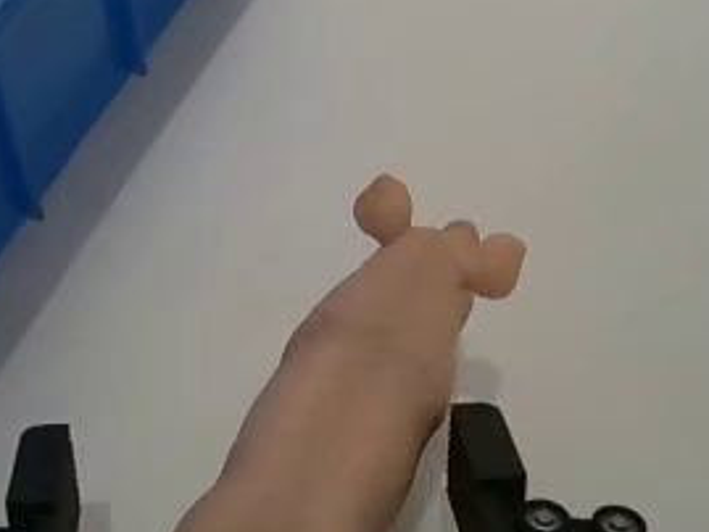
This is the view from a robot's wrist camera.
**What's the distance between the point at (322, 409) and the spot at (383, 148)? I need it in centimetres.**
~9.9 centimeters.

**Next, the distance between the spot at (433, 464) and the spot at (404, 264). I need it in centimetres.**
~4.7 centimeters.

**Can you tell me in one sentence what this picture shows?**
A skin-toned, arm-like shape with rounded ends reaches over a pale surface between two black gripper fingers, with part of a blue container in the corner.

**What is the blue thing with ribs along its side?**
It looks like part of a blue plastic box or bin.

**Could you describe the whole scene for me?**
A long, skin-coloured form extends up from the bottom edge over a plain, pale surface and ends in a few rounded lobes. Two black gripper fingers show at the bottom of the view. Part of a blue, ribbed container is at the top left, with a grey shadow beside it.

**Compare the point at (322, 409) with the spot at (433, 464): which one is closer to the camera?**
The point at (322, 409).

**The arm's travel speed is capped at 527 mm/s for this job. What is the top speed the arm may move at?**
527 mm/s

